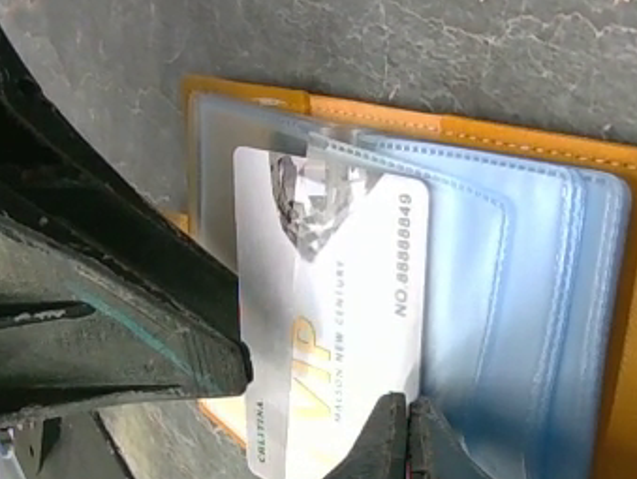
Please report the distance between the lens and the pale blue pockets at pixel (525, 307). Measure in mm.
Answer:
122
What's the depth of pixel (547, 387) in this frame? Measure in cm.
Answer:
11.9
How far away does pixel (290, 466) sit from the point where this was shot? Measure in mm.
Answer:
183
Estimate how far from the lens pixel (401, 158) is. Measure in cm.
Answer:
14.3
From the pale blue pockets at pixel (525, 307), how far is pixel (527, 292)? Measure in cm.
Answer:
0.3
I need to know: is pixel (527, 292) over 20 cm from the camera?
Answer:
No
